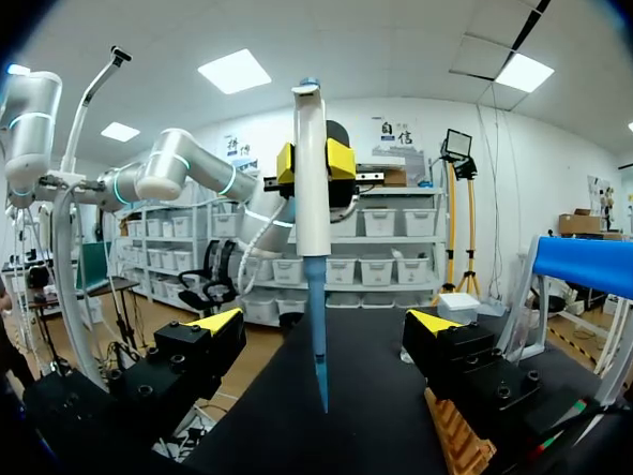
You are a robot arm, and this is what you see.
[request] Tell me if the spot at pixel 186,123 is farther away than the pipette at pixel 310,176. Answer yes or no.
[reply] yes
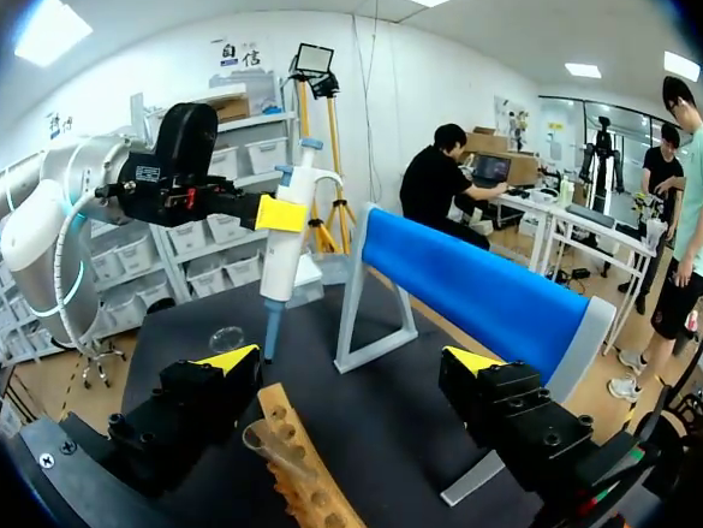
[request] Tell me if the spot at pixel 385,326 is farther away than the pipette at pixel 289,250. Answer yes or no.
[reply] yes
